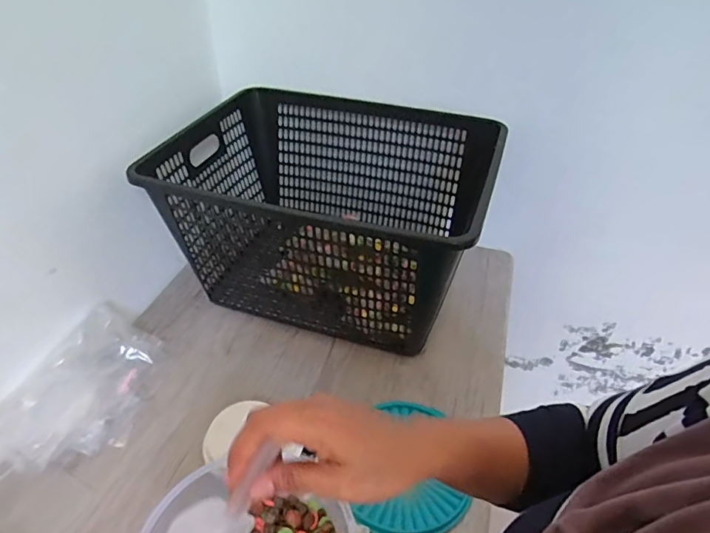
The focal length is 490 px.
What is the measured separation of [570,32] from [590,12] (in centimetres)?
6.9

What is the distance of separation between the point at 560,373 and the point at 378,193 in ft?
2.42

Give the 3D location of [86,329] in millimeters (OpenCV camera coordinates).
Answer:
(-442, 104, 814)

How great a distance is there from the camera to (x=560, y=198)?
3.467 feet

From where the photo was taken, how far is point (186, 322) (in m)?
0.95

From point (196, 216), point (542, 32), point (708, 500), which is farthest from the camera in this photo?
point (196, 216)

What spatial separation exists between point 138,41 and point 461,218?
791mm

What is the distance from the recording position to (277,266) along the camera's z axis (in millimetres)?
797

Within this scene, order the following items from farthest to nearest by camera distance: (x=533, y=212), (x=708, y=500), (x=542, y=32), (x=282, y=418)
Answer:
1. (x=533, y=212)
2. (x=542, y=32)
3. (x=282, y=418)
4. (x=708, y=500)

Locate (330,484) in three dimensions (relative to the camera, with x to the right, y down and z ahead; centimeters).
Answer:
(-1.5, 13.5, 30.6)

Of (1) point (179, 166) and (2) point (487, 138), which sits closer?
(1) point (179, 166)

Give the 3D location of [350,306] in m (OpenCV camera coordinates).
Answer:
(-0.008, 0.067, 0.820)

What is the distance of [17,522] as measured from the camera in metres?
0.66

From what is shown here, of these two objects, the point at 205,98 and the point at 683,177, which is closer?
the point at 683,177

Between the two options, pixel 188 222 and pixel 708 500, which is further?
pixel 188 222

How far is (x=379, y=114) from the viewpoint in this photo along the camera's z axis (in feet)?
3.29

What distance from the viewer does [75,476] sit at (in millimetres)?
714

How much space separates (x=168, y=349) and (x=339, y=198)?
0.49 meters

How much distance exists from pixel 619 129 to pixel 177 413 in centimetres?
86.4

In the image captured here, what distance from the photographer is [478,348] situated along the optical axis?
2.983ft

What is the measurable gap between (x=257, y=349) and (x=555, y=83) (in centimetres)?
67.8

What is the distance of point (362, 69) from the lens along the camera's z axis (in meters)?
1.07

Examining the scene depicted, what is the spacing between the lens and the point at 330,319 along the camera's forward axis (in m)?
0.87
